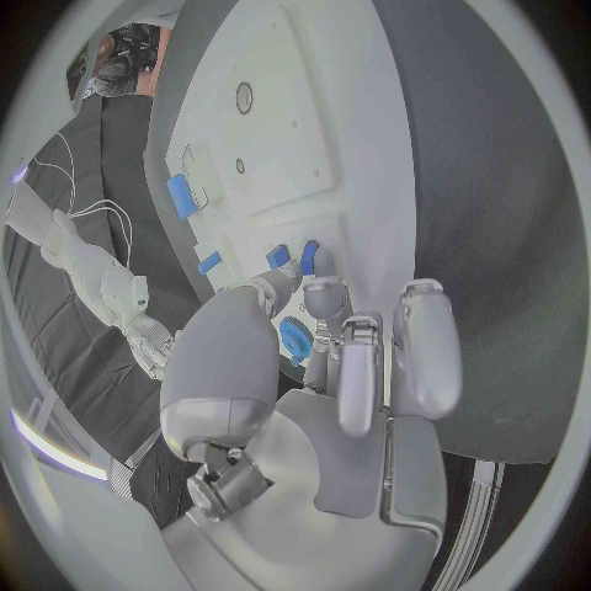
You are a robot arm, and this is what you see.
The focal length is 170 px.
From the viewpoint of this photo, pixel (x=237, y=165) is 143 millimetres away.
From the viewpoint of this photo, pixel (x=415, y=265) is 99 millimetres away.
From the viewpoint of this photo, pixel (x=360, y=241) is 116 millimetres away.
From the viewpoint of this photo, pixel (x=253, y=205) is 158 millimetres away.
From the viewpoint of this photo, pixel (x=326, y=187) is 106 millimetres away.
From the viewpoint of this photo, pixel (x=421, y=257) is 95 millimetres away.
The vector from pixel (x=326, y=187) to pixel (x=403, y=214) has a length of 53 millimetres.
